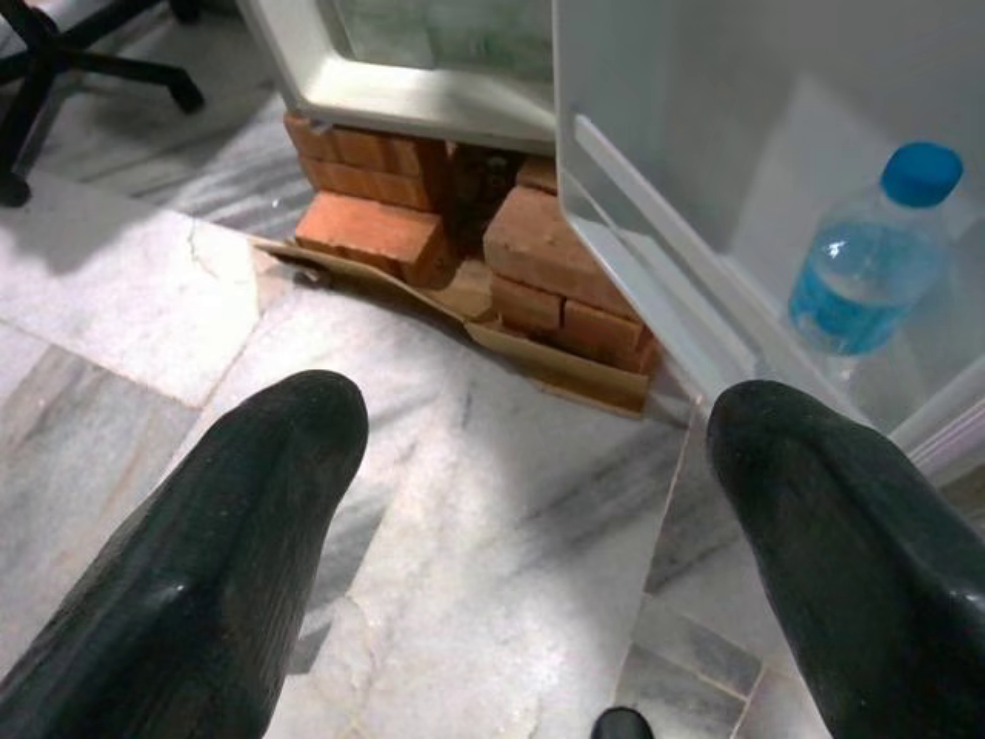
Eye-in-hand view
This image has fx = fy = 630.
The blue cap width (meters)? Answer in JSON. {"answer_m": 0.030}
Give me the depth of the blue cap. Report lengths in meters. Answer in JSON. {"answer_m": 0.290}
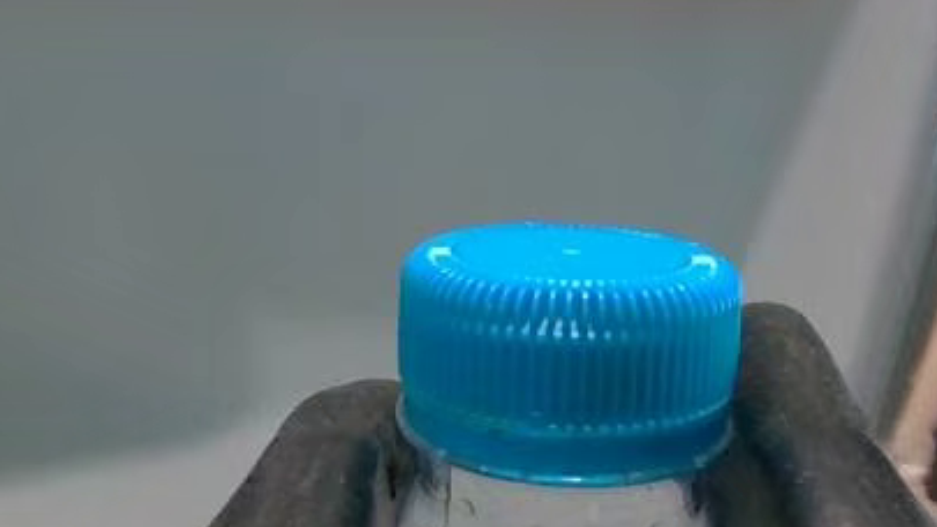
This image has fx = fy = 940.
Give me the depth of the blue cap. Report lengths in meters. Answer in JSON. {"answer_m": 0.069}
